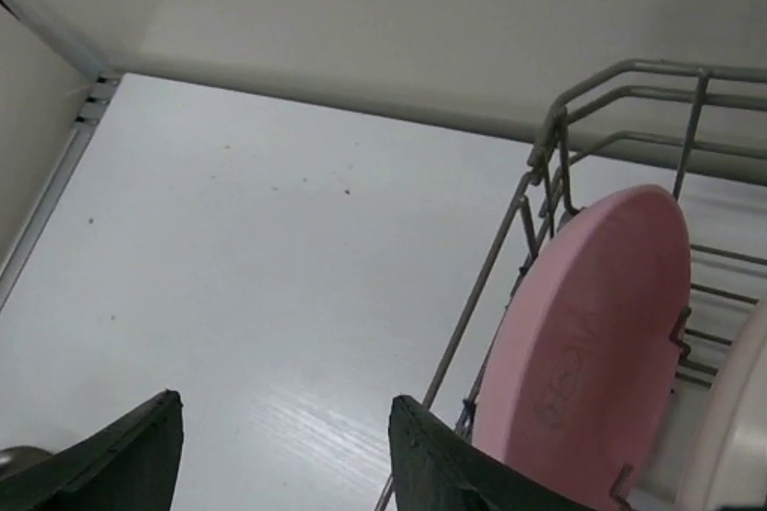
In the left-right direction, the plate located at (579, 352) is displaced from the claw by 12.1 cm to the right.
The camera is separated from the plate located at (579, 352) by 25.0 cm.
